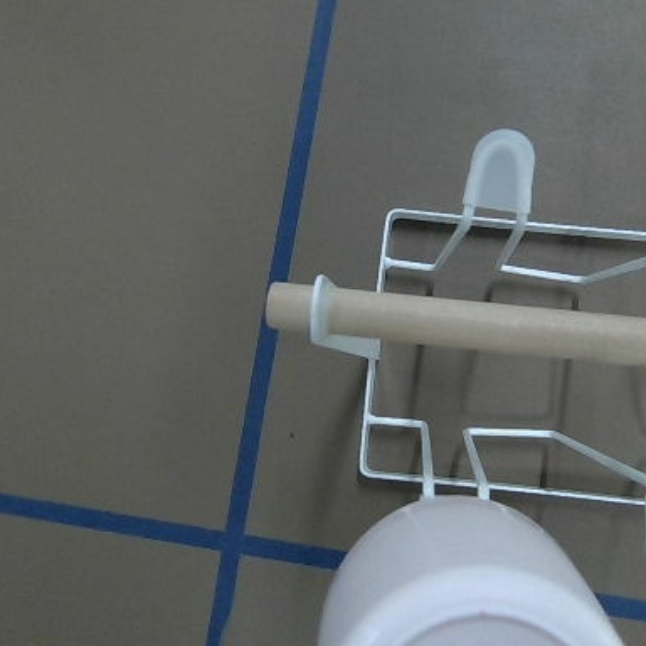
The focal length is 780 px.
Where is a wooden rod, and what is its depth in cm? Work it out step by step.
Location: (384, 315)
Endpoints: (636, 366), (640, 319)
Size in pixels = √((640 − 636)² + (366 − 319)²) = 47 px
Actual size ≈ 1.3 cm
Depth = focal length × actual size ÷ size in pixels = 780 × 1.3 ÷ 47 = 21.6 cm
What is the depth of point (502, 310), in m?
0.219
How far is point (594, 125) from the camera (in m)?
0.395
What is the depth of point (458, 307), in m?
0.219
